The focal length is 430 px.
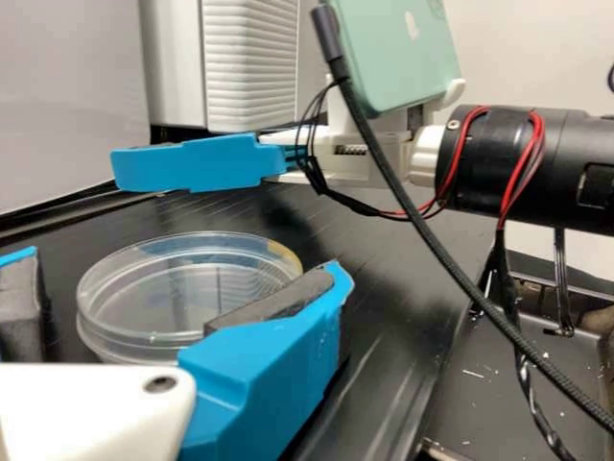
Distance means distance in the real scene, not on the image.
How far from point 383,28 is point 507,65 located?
24.46 inches

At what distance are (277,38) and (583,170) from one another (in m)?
0.337

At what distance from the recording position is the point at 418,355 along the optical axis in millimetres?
182

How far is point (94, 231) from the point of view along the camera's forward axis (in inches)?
11.31

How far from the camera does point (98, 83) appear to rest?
351mm

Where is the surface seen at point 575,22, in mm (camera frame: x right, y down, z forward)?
(410, -309, 651)

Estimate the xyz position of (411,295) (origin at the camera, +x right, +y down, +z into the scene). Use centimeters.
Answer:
(5.7, 3.6, 23.0)

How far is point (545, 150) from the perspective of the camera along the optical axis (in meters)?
0.192

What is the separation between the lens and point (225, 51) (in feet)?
1.282

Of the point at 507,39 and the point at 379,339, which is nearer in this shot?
the point at 379,339

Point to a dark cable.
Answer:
(422, 231)

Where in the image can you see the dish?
(183, 293)

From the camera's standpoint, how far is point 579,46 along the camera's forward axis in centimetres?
66.2

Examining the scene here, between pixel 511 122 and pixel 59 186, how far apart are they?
12.31 inches

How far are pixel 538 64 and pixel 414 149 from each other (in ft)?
1.970

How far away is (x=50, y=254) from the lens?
0.824 ft

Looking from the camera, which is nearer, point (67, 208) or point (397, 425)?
point (397, 425)

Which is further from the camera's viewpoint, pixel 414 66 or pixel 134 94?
pixel 134 94

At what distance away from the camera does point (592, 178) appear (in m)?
0.184
